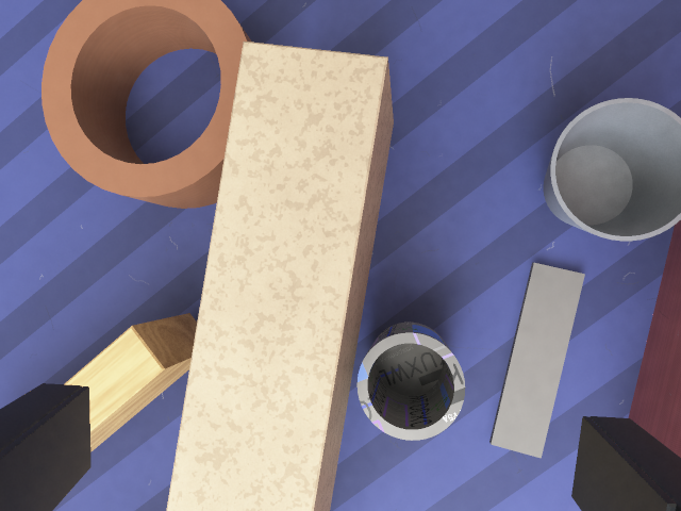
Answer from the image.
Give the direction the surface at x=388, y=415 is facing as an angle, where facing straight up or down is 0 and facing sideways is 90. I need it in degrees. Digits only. 88
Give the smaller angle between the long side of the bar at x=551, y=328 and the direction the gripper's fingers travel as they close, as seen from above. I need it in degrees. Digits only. 80
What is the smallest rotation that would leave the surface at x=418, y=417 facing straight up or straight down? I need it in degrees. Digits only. 89
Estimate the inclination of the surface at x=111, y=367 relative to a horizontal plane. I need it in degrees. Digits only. 0
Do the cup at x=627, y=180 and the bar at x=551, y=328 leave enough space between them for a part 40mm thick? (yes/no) No.
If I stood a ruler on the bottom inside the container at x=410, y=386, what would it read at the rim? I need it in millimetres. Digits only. 52
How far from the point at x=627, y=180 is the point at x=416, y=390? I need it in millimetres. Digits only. 149
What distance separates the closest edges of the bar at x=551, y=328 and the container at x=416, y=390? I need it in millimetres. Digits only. 28
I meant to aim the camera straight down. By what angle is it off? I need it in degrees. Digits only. 7
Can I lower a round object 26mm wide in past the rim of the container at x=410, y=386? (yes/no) Yes.
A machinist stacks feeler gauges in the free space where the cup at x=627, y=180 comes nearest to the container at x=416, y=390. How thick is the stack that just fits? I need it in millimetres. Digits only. 75
